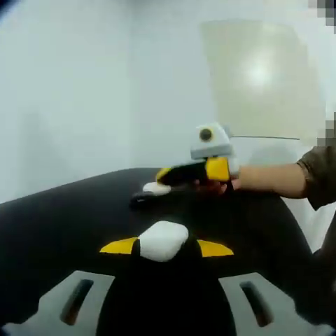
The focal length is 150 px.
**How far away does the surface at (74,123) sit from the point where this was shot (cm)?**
53.1

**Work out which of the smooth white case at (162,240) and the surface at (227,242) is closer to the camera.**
smooth white case at (162,240)

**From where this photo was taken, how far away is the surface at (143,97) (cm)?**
77.8

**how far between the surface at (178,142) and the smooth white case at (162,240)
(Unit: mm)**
672

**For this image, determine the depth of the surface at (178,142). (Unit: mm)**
743

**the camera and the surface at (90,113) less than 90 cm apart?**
Yes

